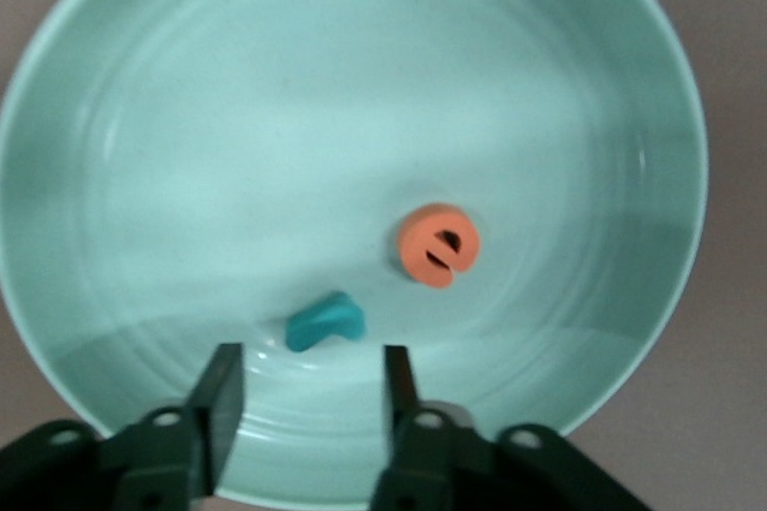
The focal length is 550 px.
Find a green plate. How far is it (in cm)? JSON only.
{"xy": [150, 91], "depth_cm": 15.0}
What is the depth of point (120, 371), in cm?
17.6
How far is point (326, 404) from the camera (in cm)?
19.7
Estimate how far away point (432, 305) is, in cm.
18.8
